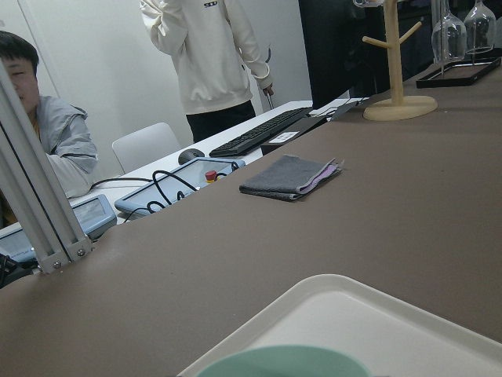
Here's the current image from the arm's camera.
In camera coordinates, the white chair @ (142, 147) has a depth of 1742 millimetres.
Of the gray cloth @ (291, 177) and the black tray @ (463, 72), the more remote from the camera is the black tray.
